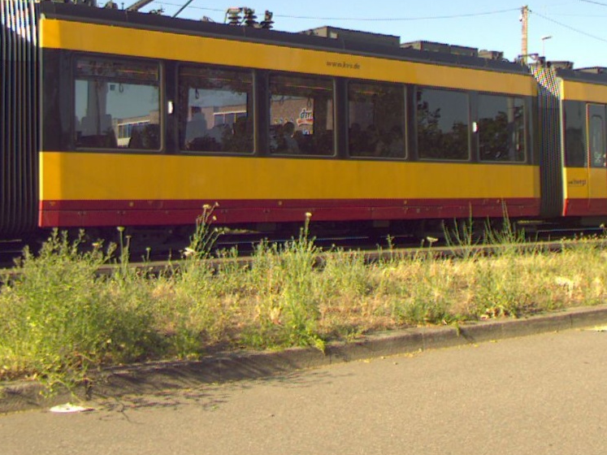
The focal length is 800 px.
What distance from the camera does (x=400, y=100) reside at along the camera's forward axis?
1650 centimetres

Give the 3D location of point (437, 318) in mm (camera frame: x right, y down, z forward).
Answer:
(1090, 728, 7175)

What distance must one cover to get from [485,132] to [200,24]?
275 inches

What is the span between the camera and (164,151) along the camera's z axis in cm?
1188

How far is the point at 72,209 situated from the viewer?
36.3 feet

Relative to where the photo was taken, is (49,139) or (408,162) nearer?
(49,139)

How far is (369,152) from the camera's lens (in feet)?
48.3

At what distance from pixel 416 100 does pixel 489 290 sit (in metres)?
8.87

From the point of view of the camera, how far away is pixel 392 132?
15400 mm

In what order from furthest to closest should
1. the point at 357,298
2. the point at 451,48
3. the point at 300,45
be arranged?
the point at 451,48, the point at 300,45, the point at 357,298

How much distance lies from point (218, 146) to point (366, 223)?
3.85m

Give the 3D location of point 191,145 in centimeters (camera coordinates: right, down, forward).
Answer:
(-173, -122, 1223)

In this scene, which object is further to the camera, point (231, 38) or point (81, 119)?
point (231, 38)

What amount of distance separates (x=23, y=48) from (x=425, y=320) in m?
6.75

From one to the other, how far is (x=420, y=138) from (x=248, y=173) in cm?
445

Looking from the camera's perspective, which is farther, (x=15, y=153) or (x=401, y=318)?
(x=15, y=153)

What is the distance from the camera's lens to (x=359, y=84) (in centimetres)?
1463

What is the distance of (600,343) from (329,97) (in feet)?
35.7

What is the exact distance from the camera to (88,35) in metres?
11.0

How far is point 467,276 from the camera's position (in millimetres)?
9444

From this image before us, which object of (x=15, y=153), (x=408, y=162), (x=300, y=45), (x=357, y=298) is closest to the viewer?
(x=357, y=298)

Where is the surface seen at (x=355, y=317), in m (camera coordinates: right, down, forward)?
(0.41, 0.72, 7.03)

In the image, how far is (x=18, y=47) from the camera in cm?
1029
